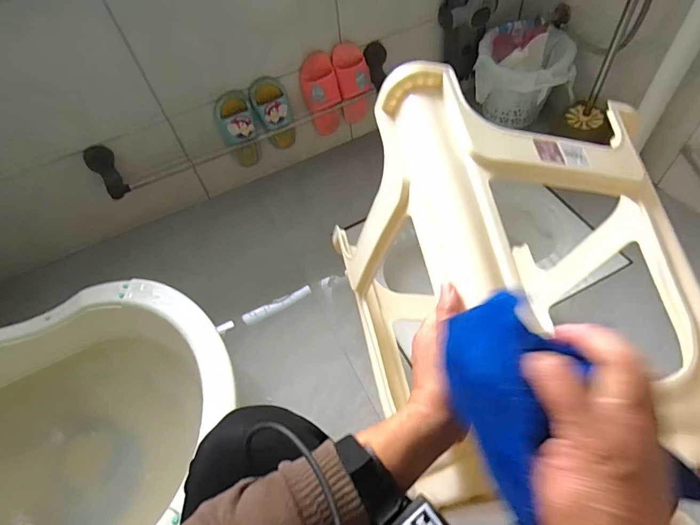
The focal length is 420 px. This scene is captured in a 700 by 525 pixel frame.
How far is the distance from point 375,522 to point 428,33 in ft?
4.021

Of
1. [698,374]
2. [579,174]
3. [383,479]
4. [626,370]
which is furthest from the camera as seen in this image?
[579,174]

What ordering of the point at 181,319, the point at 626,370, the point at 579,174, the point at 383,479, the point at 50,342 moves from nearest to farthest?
1. the point at 626,370
2. the point at 383,479
3. the point at 579,174
4. the point at 181,319
5. the point at 50,342

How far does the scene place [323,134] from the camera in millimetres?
1207

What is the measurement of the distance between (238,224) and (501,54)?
899mm

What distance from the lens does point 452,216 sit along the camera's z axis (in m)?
0.446

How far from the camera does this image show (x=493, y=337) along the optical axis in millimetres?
291

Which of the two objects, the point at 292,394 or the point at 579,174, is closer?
the point at 579,174

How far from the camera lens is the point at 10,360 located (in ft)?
2.880

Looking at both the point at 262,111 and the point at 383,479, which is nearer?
the point at 383,479

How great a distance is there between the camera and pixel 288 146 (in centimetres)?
120.5

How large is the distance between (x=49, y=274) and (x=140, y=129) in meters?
0.633

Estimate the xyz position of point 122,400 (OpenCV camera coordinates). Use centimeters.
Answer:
(-68.3, 41.6, 127.6)

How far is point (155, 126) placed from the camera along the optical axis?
1013 millimetres

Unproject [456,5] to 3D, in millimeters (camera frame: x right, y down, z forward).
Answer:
(277, -665, 1098)

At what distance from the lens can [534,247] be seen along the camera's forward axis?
108.9 centimetres

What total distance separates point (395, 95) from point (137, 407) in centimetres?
126.8

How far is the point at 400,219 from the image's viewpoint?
0.511 meters

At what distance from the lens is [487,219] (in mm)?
430

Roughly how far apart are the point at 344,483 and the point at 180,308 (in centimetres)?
57.7

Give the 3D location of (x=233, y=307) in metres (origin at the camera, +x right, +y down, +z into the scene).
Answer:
(-0.327, 0.125, 1.192)

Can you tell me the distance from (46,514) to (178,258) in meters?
0.609

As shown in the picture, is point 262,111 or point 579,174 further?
point 262,111
